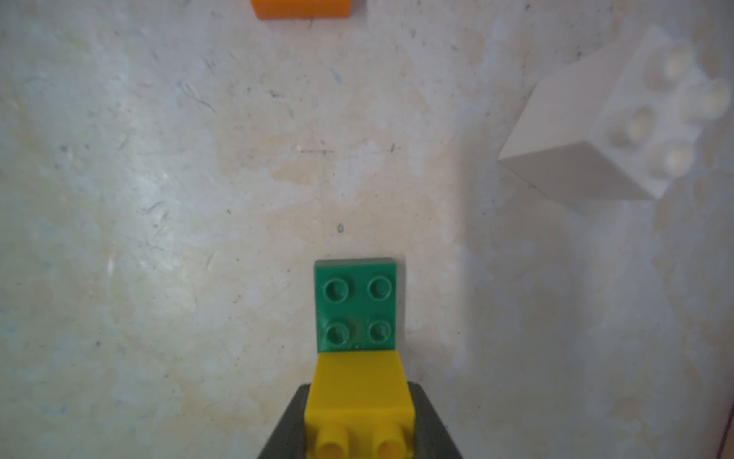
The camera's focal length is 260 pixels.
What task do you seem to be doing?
I seem to be picking up or placing a toy brick with the gripper.
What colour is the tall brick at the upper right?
It is white or pale grey.
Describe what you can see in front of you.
A yellow studded brick is between the dark gripper fingers at the bottom of the view, next to a green brick with four studs. A tall white or pale grey brick stands at the upper right, and part of an orange object shows at the top edge. Everything is on a pale, scuffed and marked surface.
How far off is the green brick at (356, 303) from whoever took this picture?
Around 10 centimeters.
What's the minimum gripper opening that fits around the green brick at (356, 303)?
roughly 3 centimeters
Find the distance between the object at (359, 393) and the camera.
The camera is 8 centimeters from the object at (359, 393).
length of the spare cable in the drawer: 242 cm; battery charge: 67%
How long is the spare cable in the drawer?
242 cm
